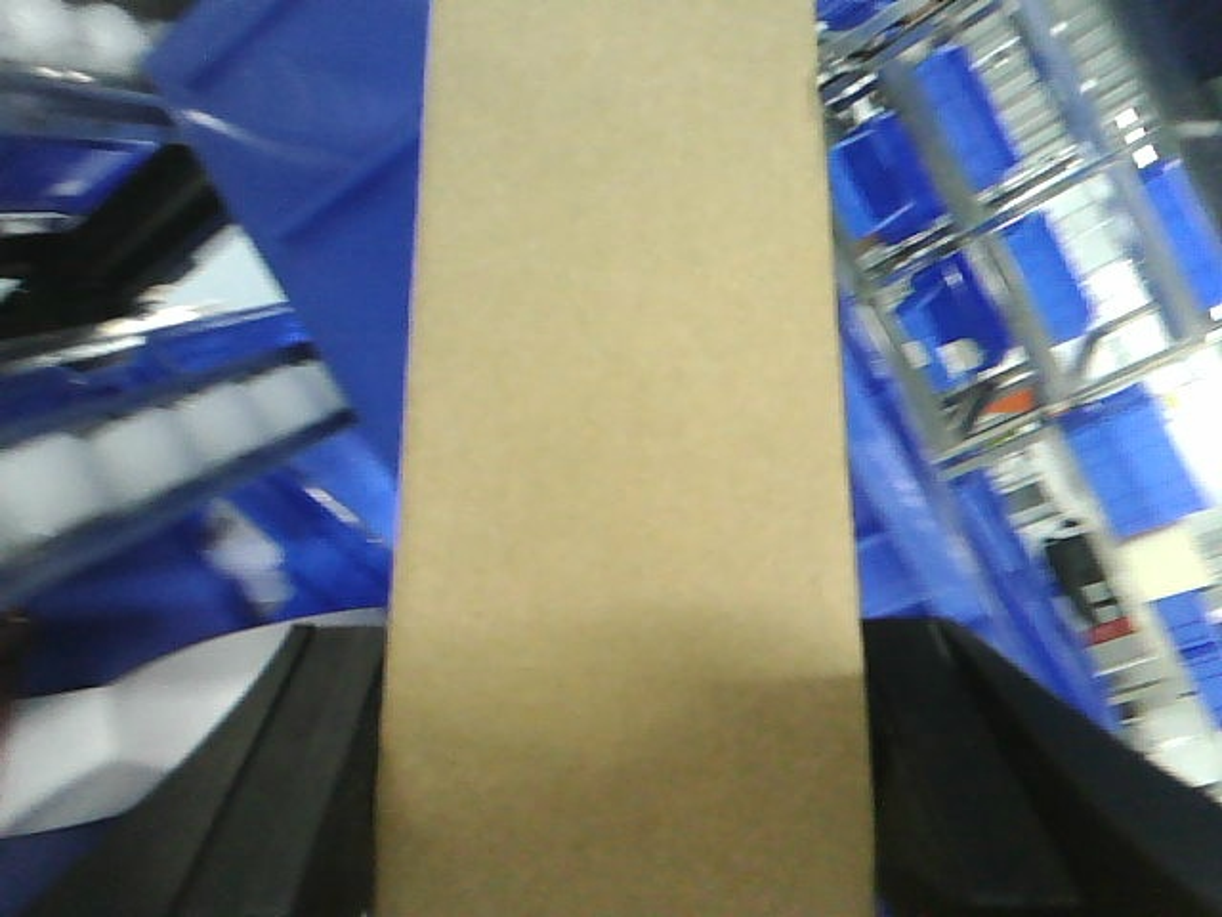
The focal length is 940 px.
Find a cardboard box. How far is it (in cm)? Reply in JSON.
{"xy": [623, 440], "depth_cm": 9.7}
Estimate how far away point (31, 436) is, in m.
0.260
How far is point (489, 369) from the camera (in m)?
0.098
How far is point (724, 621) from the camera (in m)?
0.094
